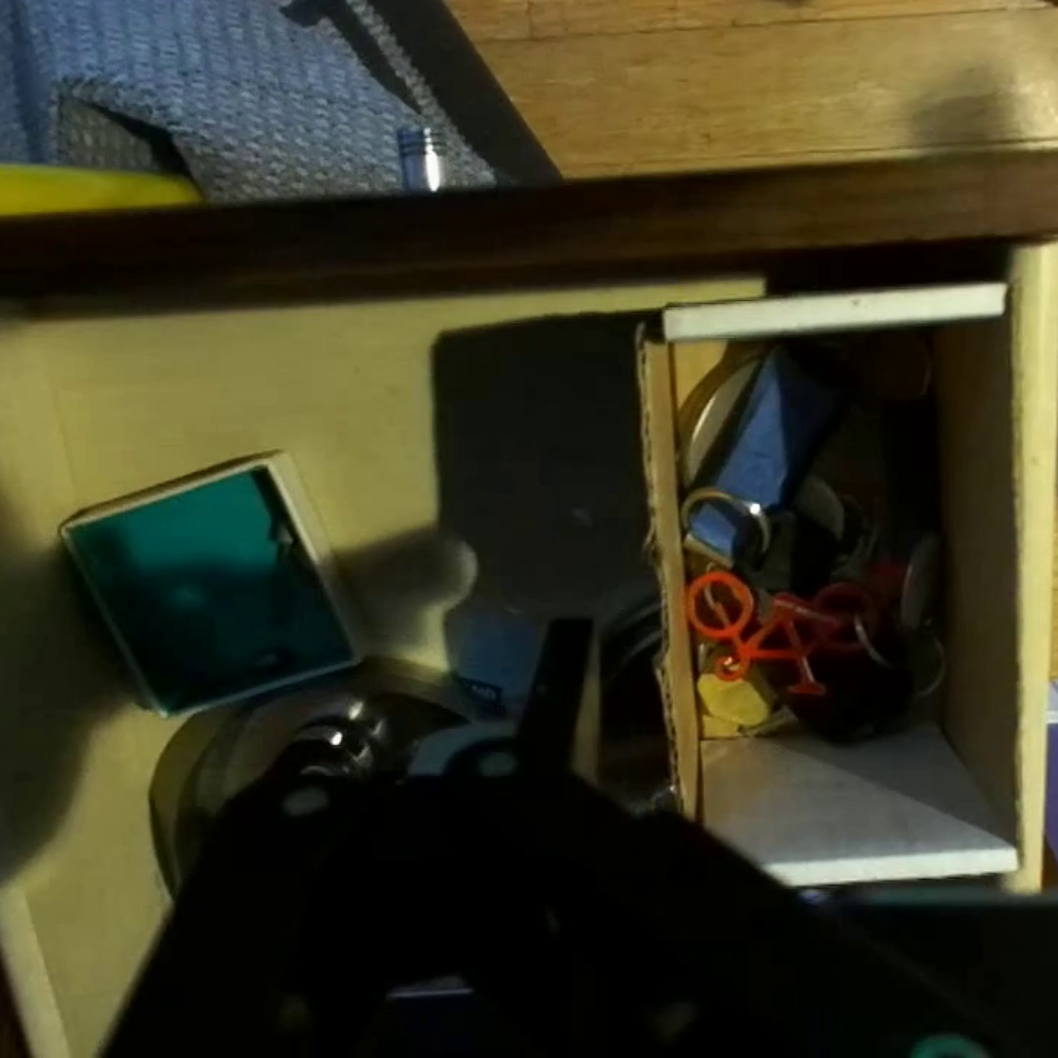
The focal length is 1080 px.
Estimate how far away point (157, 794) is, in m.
0.373
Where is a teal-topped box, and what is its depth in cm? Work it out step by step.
Location: (213, 589)
Edges: (172, 485), (245, 697)
Apparent size = sqrt((245 - 172)^2 + (697 - 485)^2) = 224 px
Actual size: about 7.2 cm
Depth = focal length * actual size / apparent size = 1080 * 7.2 / 224 = 34.7 cm
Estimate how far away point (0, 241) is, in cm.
21.4
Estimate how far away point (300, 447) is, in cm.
34.0
